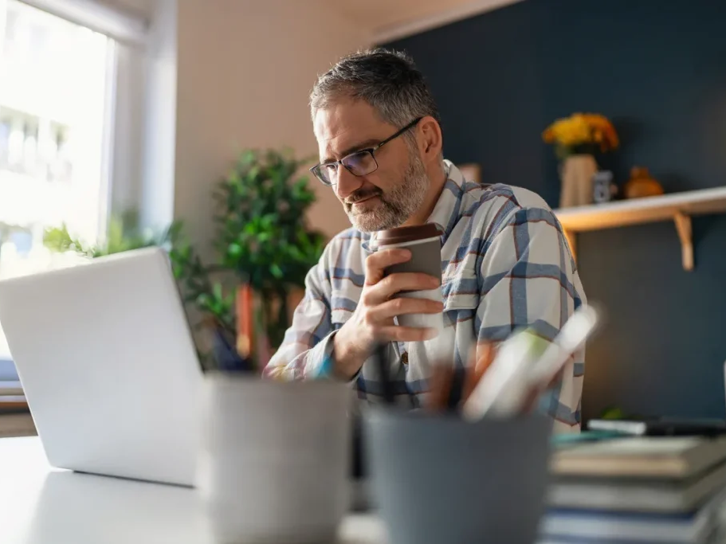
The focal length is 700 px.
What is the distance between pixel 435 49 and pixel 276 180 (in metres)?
1.41

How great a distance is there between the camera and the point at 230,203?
275 centimetres

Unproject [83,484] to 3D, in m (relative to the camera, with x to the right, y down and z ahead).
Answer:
(-0.33, 0.25, 0.81)

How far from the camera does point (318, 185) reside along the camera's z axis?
3423mm

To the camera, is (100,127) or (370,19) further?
(370,19)

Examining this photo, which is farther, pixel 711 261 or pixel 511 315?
pixel 711 261

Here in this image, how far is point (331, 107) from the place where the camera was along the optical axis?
152 centimetres

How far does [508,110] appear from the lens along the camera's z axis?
3.31 metres

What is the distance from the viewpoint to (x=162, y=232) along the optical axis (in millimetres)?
2635

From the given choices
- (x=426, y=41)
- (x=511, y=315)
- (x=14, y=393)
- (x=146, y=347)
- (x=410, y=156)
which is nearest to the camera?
(x=146, y=347)

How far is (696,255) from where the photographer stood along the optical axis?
8.91 feet

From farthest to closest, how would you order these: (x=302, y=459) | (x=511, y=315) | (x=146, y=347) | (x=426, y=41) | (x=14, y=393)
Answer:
(x=426, y=41)
(x=14, y=393)
(x=511, y=315)
(x=146, y=347)
(x=302, y=459)

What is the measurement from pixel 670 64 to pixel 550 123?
531 millimetres

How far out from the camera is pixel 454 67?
3.54m

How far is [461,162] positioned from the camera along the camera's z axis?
3.44 metres

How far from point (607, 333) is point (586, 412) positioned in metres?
0.34

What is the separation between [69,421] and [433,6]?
320 cm

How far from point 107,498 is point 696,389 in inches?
98.8

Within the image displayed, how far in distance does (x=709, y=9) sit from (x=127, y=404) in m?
2.88

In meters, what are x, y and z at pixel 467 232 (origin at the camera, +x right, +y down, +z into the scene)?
(0.20, -0.08, 1.35)

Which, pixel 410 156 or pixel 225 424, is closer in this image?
pixel 225 424

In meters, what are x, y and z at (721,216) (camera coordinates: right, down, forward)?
(1.36, -0.21, 2.68)

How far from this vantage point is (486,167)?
3341mm
